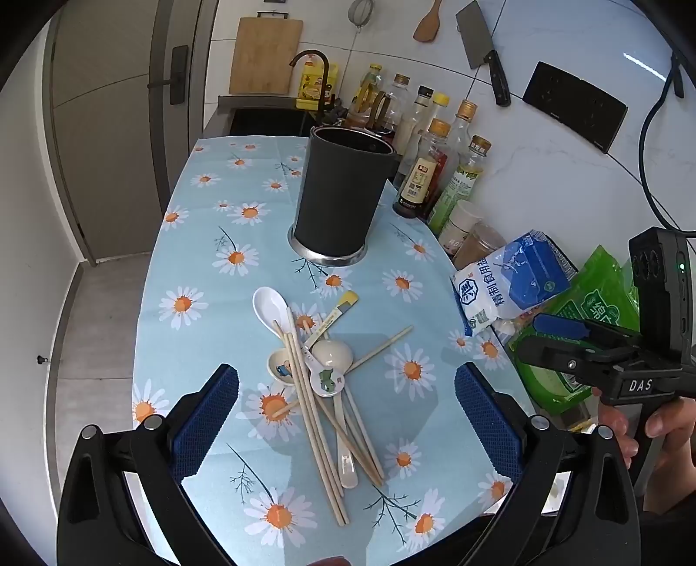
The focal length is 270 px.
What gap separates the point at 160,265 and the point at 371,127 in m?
0.544

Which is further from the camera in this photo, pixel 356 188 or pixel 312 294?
pixel 312 294

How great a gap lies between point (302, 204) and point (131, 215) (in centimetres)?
140.6

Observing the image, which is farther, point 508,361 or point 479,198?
point 479,198

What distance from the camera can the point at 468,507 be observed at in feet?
0.638

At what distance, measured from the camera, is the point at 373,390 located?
268mm

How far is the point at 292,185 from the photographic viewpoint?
0.489 metres

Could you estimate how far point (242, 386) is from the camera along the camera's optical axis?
0.236 metres

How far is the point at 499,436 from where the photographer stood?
70 millimetres

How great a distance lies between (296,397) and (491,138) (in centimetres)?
51.2

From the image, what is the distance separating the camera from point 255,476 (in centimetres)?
18.4

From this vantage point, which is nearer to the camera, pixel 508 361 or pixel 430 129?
pixel 508 361

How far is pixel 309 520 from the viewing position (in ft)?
0.549

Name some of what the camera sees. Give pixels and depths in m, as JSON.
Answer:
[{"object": "tall black utensil holder", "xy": [342, 196], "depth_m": 0.298}, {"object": "blue salt bag", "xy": [509, 283], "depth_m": 0.323}, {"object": "faucet", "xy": [324, 81], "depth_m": 0.807}]

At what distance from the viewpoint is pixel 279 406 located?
0.233 meters

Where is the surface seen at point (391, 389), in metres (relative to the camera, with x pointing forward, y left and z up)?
(0.273, -0.045, -0.105)

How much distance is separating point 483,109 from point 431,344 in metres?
0.443

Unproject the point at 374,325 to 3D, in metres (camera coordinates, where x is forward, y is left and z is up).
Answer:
(0.322, -0.030, -0.041)
